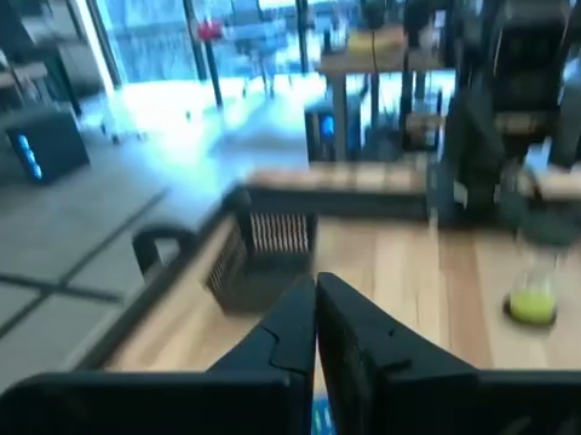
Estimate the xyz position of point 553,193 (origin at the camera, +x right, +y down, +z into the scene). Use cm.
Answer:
(36.6, -3.3, 54.9)

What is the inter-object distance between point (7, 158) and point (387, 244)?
12.956ft

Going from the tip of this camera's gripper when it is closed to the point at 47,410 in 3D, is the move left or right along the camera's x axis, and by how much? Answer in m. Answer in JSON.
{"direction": "left", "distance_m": 0.030}

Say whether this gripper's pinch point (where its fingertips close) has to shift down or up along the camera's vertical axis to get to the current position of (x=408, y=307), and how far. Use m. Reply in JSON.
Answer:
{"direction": "down", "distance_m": 0.075}

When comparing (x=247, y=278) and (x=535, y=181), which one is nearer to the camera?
(x=247, y=278)

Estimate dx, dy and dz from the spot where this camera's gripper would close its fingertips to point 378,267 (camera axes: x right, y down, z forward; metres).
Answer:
(0.098, 0.041, 0.368)

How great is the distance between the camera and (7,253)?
2.307 metres

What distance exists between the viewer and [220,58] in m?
4.704

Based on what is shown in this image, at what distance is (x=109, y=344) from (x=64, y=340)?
1.473 meters

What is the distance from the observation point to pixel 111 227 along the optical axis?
2429 mm

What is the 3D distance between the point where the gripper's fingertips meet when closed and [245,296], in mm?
299

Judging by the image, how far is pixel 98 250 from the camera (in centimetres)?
220.1

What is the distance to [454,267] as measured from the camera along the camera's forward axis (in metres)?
0.460

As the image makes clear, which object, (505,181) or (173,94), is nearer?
(505,181)

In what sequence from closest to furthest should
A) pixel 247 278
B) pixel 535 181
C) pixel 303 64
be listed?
1. pixel 247 278
2. pixel 535 181
3. pixel 303 64

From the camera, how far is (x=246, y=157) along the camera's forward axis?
3182 mm

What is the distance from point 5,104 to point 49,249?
5.650 feet

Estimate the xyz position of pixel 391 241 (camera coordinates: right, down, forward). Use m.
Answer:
(0.133, 0.031, 0.520)

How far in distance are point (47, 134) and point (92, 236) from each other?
1.288 metres

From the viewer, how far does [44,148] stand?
3065mm

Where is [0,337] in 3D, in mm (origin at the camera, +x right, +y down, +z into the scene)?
(-1269, 527, 1665)

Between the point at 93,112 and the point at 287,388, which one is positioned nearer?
the point at 287,388

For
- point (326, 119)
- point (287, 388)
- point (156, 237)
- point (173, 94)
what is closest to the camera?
point (287, 388)

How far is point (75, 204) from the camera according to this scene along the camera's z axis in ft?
9.139

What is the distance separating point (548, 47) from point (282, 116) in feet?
12.591

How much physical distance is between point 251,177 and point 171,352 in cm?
40.1

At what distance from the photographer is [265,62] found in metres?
4.630
